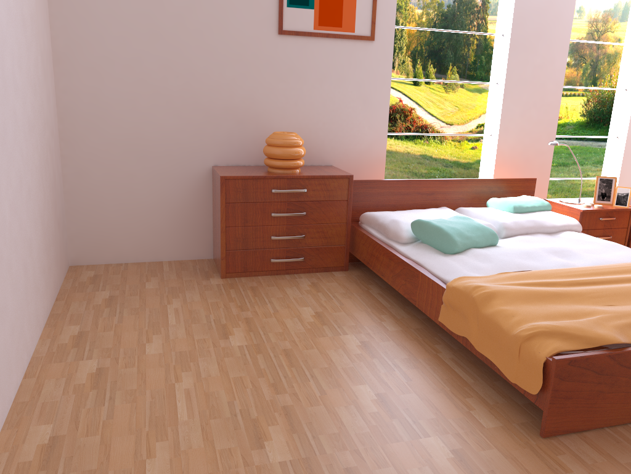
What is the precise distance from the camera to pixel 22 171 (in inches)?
88.4

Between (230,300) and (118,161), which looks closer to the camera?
(230,300)

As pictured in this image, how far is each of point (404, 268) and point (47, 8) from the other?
94.1 inches

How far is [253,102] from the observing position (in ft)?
11.4

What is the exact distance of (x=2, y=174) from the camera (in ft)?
6.36

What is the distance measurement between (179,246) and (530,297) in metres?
2.23

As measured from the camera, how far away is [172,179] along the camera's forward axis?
345 centimetres

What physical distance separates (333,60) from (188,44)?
922mm

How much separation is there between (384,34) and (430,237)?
1500mm

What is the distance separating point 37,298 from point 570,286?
2.35 meters

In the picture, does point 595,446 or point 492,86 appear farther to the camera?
point 492,86

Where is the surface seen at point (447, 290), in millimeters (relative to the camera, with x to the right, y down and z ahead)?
(580, 234, 2400)

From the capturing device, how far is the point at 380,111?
3731 mm

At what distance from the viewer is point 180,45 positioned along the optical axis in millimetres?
3264

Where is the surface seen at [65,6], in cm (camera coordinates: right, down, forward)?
(-139, -128, 304)

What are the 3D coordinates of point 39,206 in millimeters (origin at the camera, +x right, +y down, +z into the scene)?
(-1294, -143, 2564)

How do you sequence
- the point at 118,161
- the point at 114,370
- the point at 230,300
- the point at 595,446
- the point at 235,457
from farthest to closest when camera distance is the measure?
the point at 118,161
the point at 230,300
the point at 114,370
the point at 595,446
the point at 235,457

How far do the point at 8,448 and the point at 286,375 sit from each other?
3.23 ft

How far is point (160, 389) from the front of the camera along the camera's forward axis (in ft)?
6.78

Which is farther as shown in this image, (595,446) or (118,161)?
(118,161)

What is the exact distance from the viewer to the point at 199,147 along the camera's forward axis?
11.3ft

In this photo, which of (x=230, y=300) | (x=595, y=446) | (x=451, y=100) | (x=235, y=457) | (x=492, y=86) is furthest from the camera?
(x=451, y=100)

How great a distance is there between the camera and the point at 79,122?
10.5 feet
